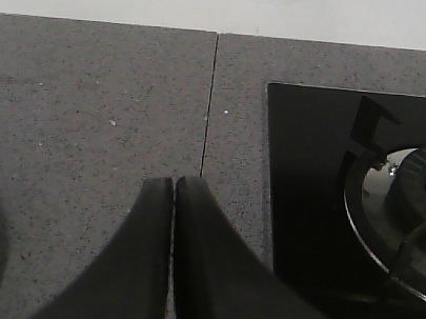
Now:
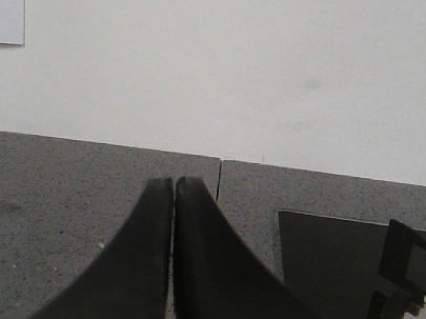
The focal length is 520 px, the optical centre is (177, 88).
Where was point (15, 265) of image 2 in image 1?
[41, 143]
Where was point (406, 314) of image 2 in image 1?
[371, 169]
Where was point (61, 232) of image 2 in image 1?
[77, 111]
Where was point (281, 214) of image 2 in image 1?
[270, 85]
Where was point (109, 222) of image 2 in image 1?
[118, 100]
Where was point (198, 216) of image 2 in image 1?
on the gripper
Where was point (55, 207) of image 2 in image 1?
[69, 89]
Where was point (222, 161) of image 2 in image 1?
[219, 35]
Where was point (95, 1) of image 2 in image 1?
out of view
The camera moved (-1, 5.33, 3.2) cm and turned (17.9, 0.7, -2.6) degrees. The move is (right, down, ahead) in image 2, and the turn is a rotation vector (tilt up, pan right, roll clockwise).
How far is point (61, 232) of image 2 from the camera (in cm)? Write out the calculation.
Same point in image 1: (77, 111)
Lens distortion: small
Without the rotation = (77, 111) rotated by (-17.9, -0.7, 2.6) degrees = (59, 277)
Disparity in y = 277 − 232 = 45 px
Pixels from centre = 277 − 88 = 189 px
Depth = (focal length × move down − pixels from centre × move ahead) ÷ disparity = (520 × 5.33 − 189 × 3.2) ÷ 45 = (2771.6 − 604.8) ÷ 45 = 2166.8 ÷ 45 = 48.2 cm
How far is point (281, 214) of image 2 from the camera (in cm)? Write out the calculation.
Same point in image 1: (270, 85)
Lens distortion: small
Without the rotation = (270, 85) rotated by (-17.9, -0.7, 2.6) degrees = (264, 257)
Disparity in y = 257 − 214 = 43 px
Pixels from centre = 257 − 88 = 169 px
Depth = (focal length × move down − pixels from centre × move ahead) ÷ disparity = (520 × 5.33 − 169 × 3.2) ÷ 43 = (2771.6 − 540.8) ÷ 43 = 2230.8 ÷ 43 = 51.9 cm
